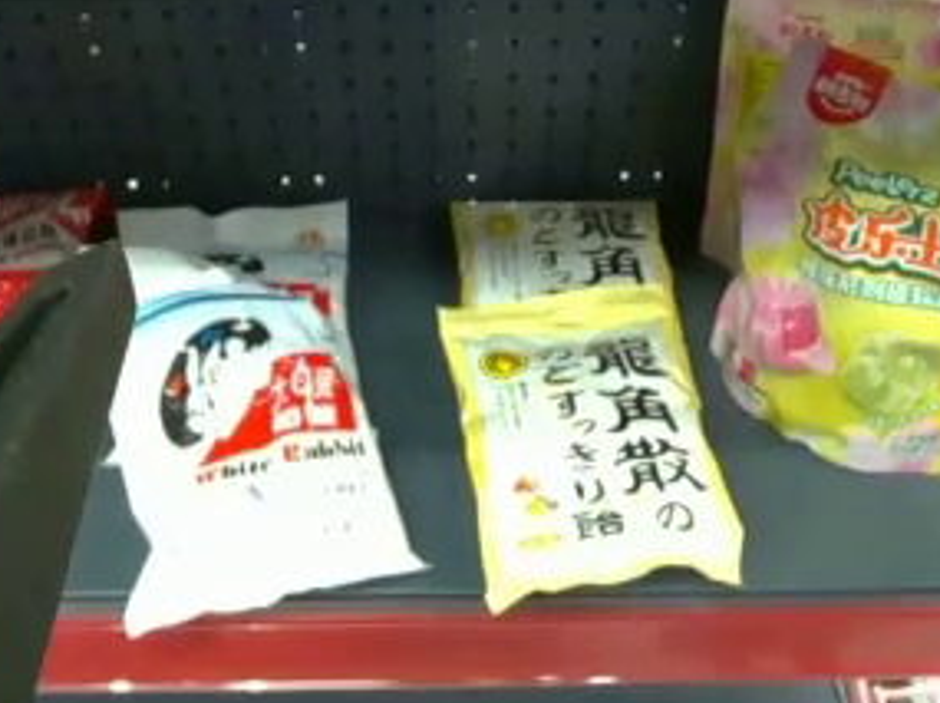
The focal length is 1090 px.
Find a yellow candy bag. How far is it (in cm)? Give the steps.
Location: (605, 509)
Edges: (471, 467), (701, 428)
Apparent size = sqrt((701 - 471)**2 + (467 - 428)**2) = 233 px
Physical size ~ 11.6 cm
Distance = focal length * physical size / apparent size = 1090 * 11.6 / 233 = 54.3 cm
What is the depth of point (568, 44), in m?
0.593
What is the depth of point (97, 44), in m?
0.586
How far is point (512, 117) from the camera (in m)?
0.625
